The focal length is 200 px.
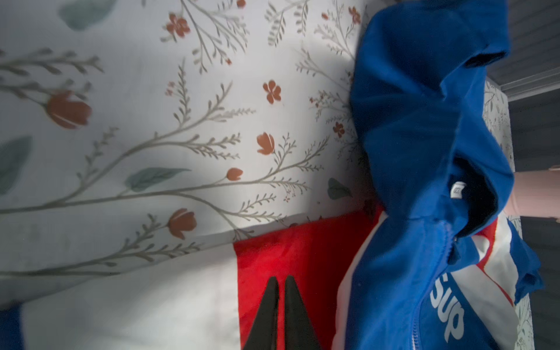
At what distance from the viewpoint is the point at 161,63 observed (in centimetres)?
11.6

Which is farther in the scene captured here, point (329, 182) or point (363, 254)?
point (329, 182)

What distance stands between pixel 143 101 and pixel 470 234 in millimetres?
290

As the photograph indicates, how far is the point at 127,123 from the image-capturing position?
0.106 meters

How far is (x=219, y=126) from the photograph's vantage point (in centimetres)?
13.1

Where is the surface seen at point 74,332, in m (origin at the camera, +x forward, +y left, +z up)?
(0.087, 0.091, -0.066)

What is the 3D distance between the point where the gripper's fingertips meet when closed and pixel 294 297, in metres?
0.020

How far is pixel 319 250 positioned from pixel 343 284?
0.036m

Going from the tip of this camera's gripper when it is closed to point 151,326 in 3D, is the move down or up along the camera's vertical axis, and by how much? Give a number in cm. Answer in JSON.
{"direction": "down", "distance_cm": 2.2}

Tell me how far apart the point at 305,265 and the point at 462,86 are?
0.772ft

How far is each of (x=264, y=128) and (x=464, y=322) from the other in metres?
0.312

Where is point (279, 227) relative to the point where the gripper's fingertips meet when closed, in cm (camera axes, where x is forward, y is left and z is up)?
(5.3, 0.0, 1.3)

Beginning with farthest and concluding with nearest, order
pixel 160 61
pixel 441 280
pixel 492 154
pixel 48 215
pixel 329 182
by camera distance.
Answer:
pixel 441 280 → pixel 492 154 → pixel 329 182 → pixel 160 61 → pixel 48 215

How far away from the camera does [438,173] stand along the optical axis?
110 mm

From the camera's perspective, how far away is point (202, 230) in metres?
0.121

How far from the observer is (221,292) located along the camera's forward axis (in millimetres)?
118

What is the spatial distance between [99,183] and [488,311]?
384 mm

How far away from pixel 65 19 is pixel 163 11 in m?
0.047

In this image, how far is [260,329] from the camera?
6.4 centimetres

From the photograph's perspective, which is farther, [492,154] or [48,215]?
[492,154]

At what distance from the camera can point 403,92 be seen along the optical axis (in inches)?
7.20

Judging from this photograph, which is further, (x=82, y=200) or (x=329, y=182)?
(x=329, y=182)

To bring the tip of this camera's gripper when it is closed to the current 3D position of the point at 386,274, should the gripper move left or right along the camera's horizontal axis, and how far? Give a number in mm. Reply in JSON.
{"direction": "right", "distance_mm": 58}

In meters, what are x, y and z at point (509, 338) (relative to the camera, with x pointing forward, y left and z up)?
(0.218, -0.257, -0.172)

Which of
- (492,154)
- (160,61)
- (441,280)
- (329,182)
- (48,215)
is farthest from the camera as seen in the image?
(441,280)

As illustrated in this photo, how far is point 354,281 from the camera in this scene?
0.374 feet

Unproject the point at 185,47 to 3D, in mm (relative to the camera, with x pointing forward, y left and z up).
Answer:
(124, 60, 75)
